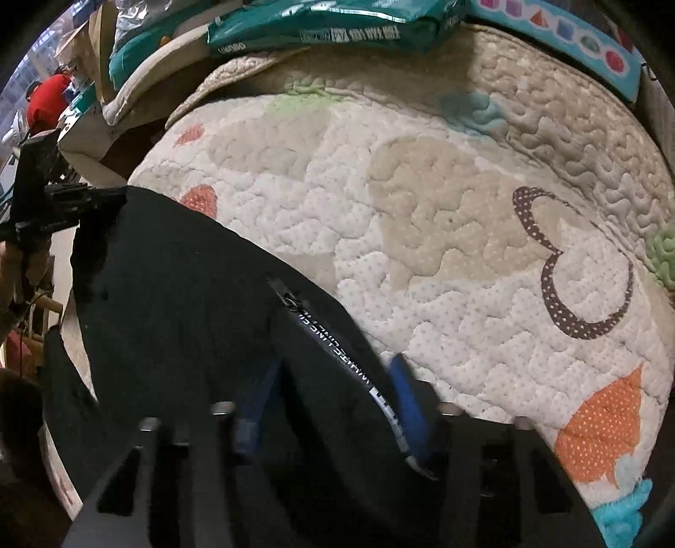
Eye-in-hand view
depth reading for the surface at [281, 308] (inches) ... 5
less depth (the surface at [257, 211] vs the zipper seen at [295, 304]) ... zipper seen at [295, 304]
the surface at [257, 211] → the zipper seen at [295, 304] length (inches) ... 3
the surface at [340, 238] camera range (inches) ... 6
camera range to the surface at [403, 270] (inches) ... 5
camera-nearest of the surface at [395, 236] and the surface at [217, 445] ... surface at [217, 445]
